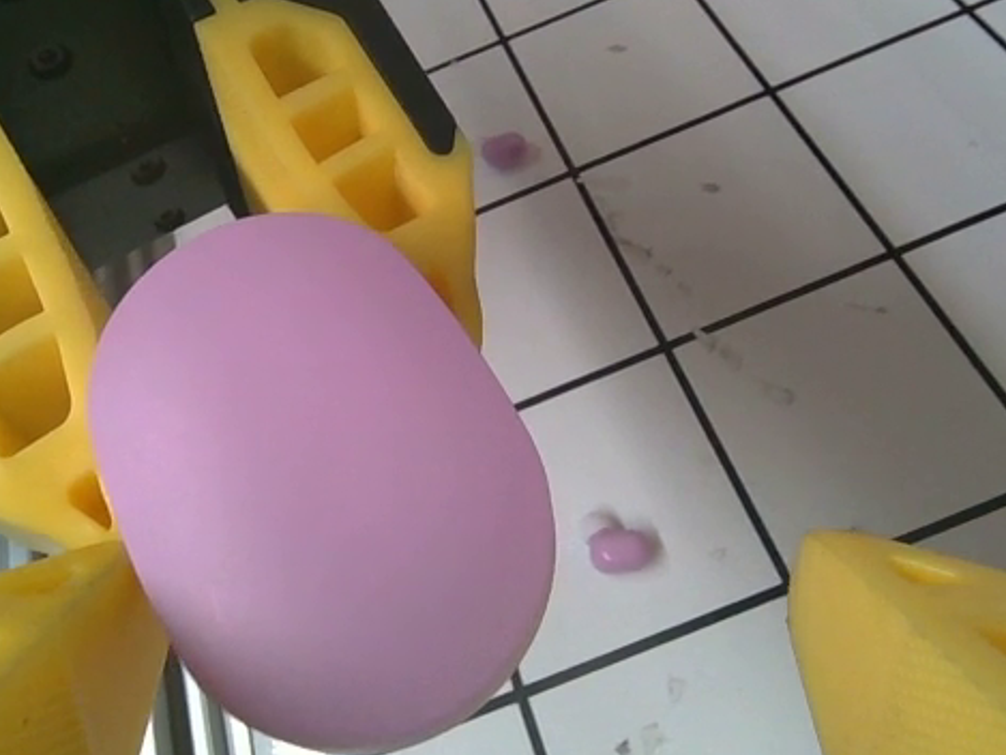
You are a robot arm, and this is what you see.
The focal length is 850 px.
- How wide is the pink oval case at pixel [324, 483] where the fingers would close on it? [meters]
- 0.039 meters
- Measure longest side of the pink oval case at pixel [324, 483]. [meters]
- 0.057 meters
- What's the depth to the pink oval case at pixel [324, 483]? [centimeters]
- 7.9 centimeters
